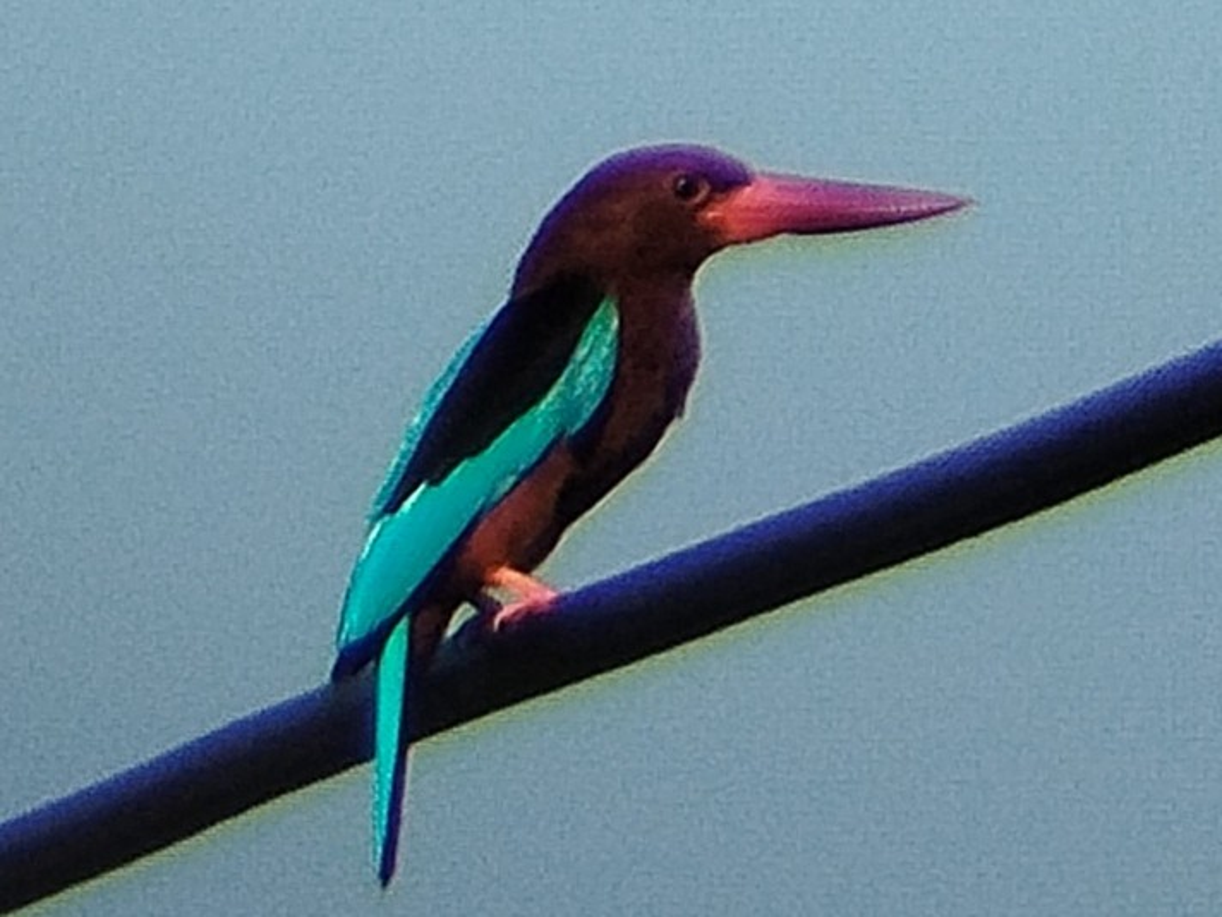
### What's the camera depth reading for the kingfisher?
Depth: 1046 mm.

